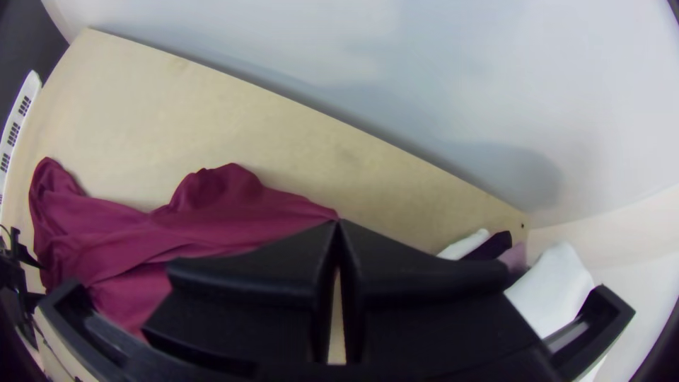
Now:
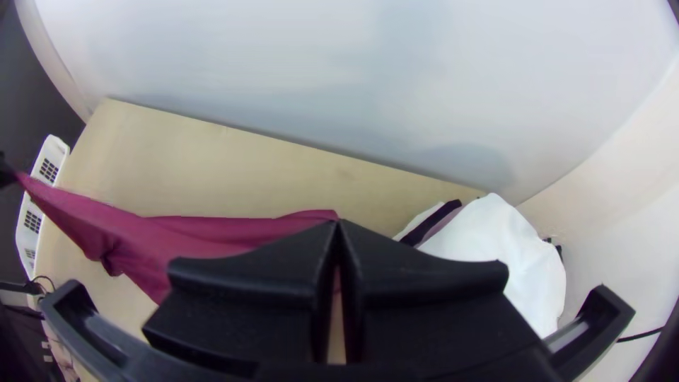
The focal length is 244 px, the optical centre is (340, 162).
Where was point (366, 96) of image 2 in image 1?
[405, 40]
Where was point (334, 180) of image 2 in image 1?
[330, 165]
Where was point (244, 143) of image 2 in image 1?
[209, 88]
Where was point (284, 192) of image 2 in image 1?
[249, 170]
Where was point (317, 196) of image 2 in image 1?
[299, 186]
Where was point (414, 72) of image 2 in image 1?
[495, 17]
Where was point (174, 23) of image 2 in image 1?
out of view
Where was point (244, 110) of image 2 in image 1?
[221, 44]
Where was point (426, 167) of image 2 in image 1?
[459, 163]
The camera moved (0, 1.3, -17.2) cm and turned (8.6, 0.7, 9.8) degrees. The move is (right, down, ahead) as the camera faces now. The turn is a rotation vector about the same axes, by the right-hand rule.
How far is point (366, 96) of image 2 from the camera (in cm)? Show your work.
Match in image 1: (405, 40)
Lens distortion: too large to triangulate
Estimated depth: about 41.6 cm
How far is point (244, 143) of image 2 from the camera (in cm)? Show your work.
Match in image 1: (209, 88)
Lens distortion: too large to triangulate
Estimated depth: about 47.6 cm
